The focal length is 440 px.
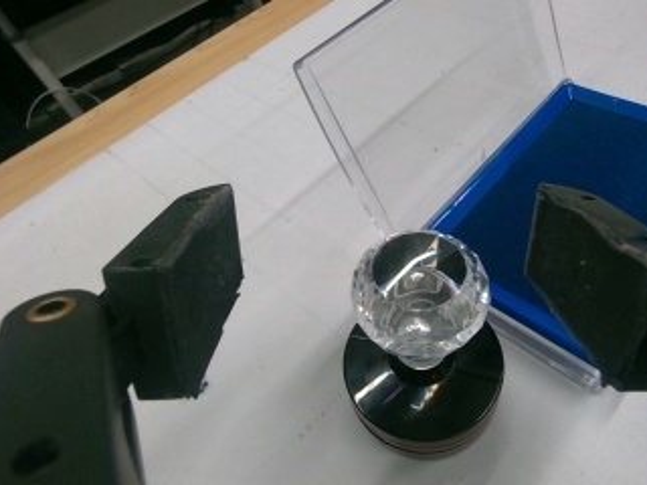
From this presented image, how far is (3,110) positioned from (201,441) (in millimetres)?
1537

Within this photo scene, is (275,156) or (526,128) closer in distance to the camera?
(526,128)

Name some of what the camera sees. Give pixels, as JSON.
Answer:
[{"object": "faceted clear knob", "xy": [419, 294]}]

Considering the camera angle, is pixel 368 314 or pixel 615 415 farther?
pixel 615 415

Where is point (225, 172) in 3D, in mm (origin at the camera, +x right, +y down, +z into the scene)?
(-56, -40, 258)

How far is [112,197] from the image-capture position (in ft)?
0.879

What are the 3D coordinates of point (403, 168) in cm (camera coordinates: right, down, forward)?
(3.6, -3.3, 19.6)

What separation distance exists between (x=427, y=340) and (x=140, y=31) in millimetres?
1676

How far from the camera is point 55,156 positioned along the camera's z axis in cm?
34.1

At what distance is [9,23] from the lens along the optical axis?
1.252 m

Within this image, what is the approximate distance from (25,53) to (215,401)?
1496mm

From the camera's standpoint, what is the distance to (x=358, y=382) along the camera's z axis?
0.460 feet

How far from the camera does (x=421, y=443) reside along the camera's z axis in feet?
0.417

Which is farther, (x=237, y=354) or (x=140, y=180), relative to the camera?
(x=140, y=180)

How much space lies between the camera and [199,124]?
11.60 inches

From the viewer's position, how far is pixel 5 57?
4.243ft

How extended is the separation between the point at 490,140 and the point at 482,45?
0.155 feet

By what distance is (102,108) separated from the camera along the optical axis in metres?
0.373
